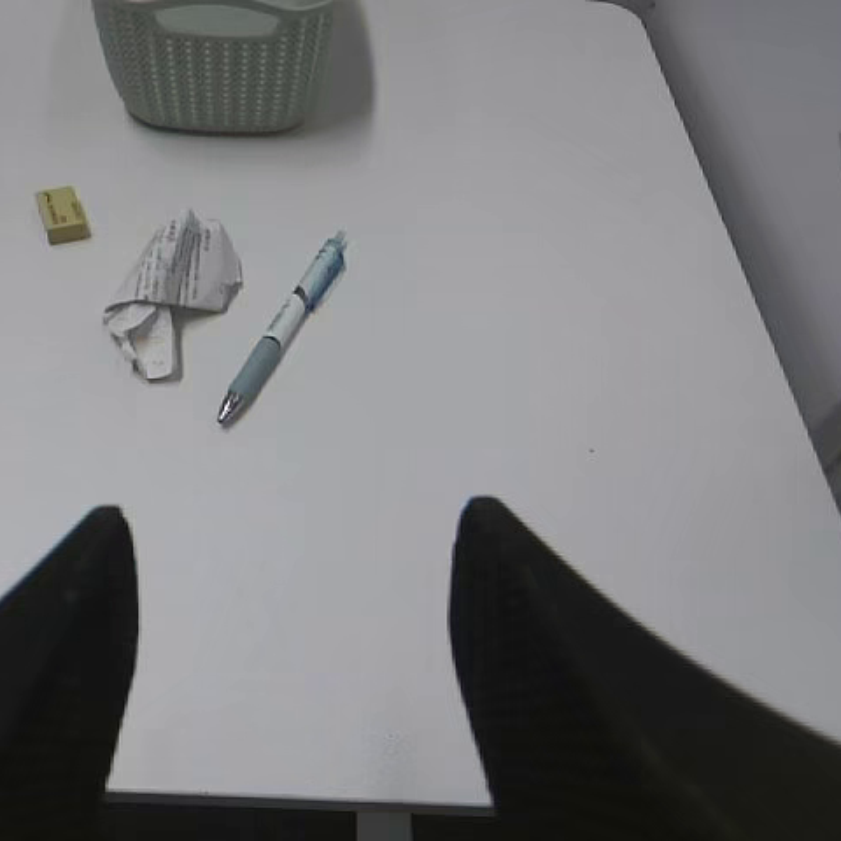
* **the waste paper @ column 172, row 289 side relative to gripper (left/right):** Left.
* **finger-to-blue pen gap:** 31.6 cm.
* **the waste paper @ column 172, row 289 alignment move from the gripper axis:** Left 5.7 cm; down 5.8 cm.
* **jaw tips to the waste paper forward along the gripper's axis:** 30.8 cm.
